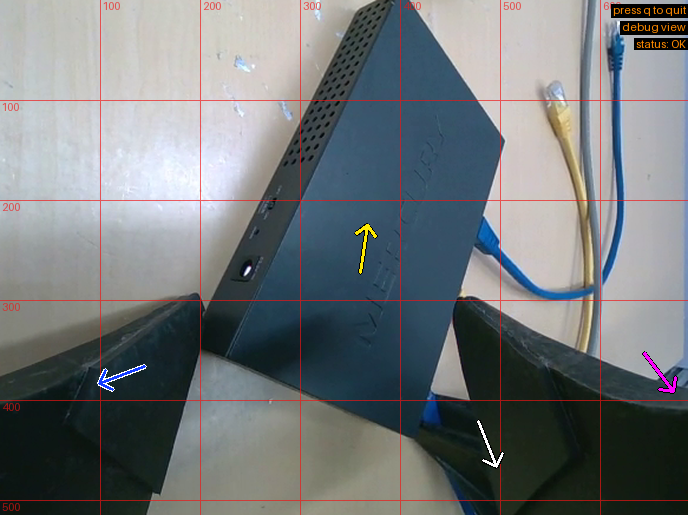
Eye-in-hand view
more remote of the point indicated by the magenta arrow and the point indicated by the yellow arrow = The point indicated by the yellow arrow
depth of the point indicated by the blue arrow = 3.5 in
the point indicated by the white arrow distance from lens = 4.5 in
